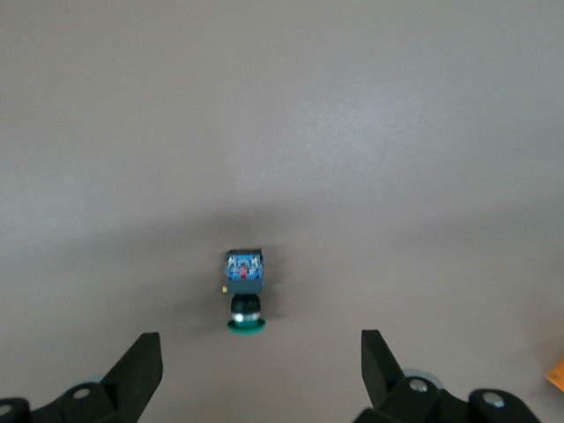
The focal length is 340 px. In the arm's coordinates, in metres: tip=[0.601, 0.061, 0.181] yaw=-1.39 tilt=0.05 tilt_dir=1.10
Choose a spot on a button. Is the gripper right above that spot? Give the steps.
Button: pixel (244, 291)
Spot straight below the gripper: (278, 258)
Error right in the picture ≈ -0.030 m
Error up in the picture ≈ -0.023 m
Picture right, in the arm's axes = (cos(yaw), sin(yaw)) = (cos(-1.39), sin(-1.39)) = (0.180, -0.984)
Picture up, in the arm's axes = (-sin(yaw), cos(yaw)) = (0.984, 0.180)
Move = error right * picture right + error up * picture up = -0.030 * (0.180, -0.984) + (-0.023) * (0.984, 0.180) = (-0.028, 0.025) m
New position = tip + move = (0.601, 0.061) + (-0.028, 0.025) = (0.573, 0.086) m
Length of the move = sqrt((-0.028)^2 + 0.025^2) = 0.038 m
Lined up (within 0.02 m)? 0.038 >= 0.02, so no
